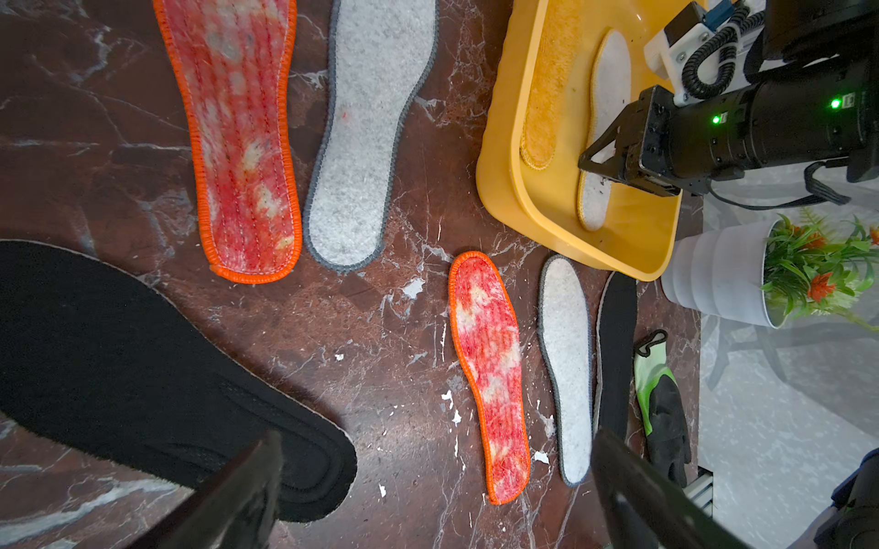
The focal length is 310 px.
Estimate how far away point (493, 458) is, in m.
0.299
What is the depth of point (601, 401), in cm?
38.2
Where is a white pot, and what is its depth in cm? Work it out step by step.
Location: (712, 277)
Endpoints: (719, 230), (723, 317)
Apparent size = √((723 - 719)² + (317 - 230)²) = 87 px
Real size ≈ 11.0 cm
Distance = focal length · real size / apparent size = 310 · 11.0 / 87 = 39.2 cm
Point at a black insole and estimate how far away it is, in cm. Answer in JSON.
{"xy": [117, 382], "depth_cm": 16.7}
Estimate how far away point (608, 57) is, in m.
0.371
